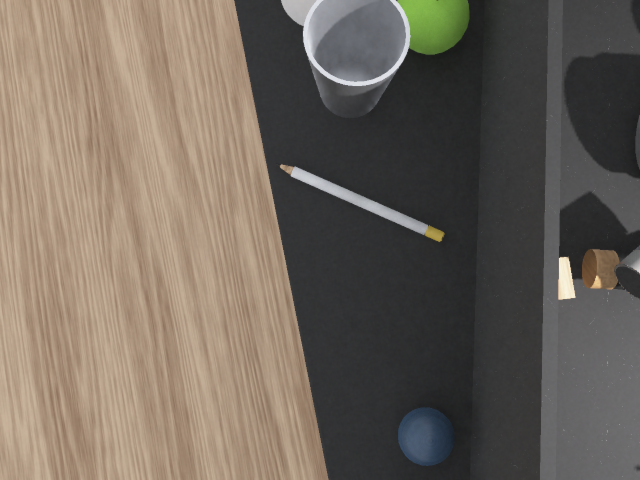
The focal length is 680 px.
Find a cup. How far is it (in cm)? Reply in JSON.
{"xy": [355, 51], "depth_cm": 55.6}
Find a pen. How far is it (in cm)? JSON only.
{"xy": [363, 202], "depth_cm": 55.2}
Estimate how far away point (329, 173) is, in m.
0.564
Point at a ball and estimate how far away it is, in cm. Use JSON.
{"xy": [426, 436], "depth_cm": 49.5}
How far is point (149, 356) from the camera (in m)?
1.391
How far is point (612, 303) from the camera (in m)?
0.547
